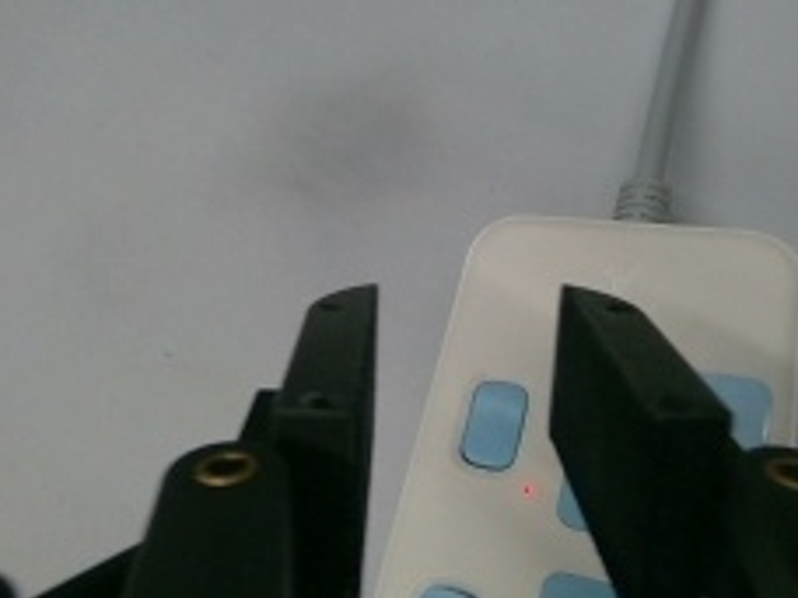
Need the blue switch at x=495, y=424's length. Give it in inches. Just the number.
0.7
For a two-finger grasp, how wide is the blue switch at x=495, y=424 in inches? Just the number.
0.4
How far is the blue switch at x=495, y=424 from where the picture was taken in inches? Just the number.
5.9
